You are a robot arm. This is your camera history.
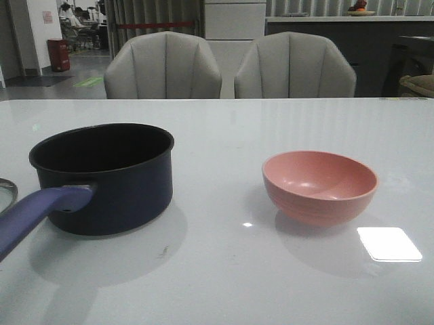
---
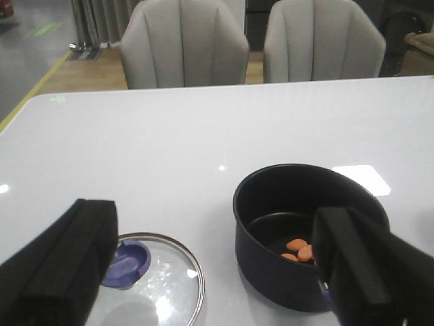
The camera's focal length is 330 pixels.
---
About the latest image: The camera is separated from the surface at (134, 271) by 34.7 centimetres.
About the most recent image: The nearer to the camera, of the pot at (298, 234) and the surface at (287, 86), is the pot at (298, 234).
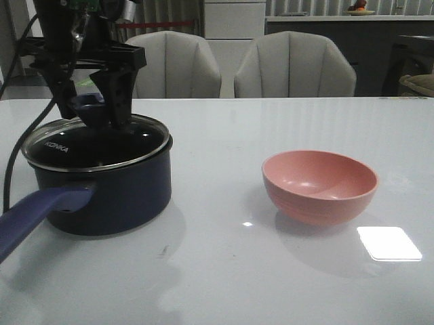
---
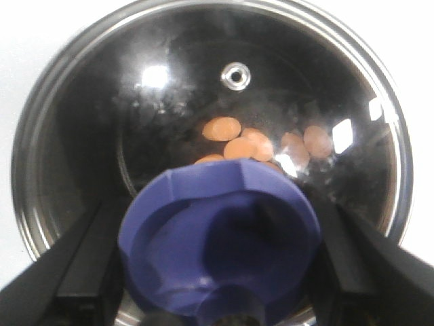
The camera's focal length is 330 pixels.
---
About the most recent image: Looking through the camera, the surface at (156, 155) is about 24.8 centimetres away.
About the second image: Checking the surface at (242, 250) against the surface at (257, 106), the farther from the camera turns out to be the surface at (257, 106).
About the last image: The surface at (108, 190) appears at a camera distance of 22.9 centimetres.
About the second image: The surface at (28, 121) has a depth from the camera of 71.7 centimetres.
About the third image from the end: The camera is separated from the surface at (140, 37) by 122.2 centimetres.
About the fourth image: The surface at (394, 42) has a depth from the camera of 23.0 centimetres.
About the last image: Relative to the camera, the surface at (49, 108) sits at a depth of 15.3 centimetres.
